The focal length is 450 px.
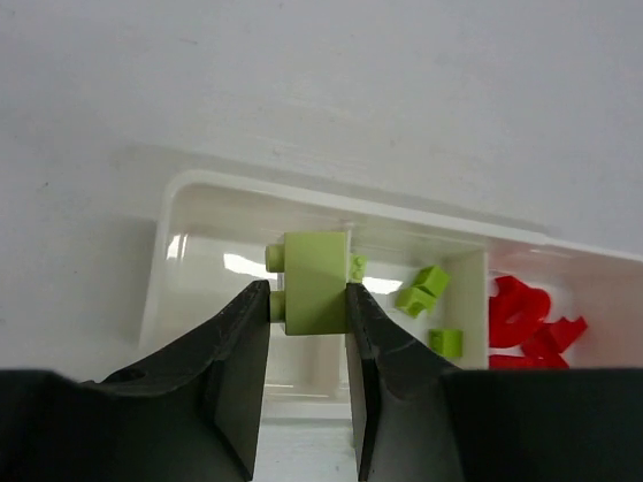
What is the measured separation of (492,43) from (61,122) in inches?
12.11

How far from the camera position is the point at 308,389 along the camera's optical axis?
0.24 meters

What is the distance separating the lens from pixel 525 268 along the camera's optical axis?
29.6 cm

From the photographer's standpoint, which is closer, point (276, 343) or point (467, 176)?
point (276, 343)

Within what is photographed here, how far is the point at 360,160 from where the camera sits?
289 mm

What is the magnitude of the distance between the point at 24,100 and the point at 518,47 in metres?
0.34

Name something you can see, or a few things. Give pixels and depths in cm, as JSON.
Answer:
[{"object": "lime green brick", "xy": [316, 283], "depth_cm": 14.0}]

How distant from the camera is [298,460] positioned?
0.792ft

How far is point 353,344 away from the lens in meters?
0.12

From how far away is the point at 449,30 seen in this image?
33.6 centimetres

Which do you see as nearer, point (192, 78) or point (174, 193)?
point (174, 193)

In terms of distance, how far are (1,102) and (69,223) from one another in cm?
6.9

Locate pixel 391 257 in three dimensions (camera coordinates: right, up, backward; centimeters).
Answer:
(4.3, -1.0, -27.4)

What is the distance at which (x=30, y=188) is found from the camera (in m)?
0.22

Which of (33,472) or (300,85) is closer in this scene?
(33,472)

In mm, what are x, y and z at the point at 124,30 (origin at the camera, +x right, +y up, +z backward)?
(-111, 119, -255)

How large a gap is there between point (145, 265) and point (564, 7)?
1.324 ft

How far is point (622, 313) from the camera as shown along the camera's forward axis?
0.945ft
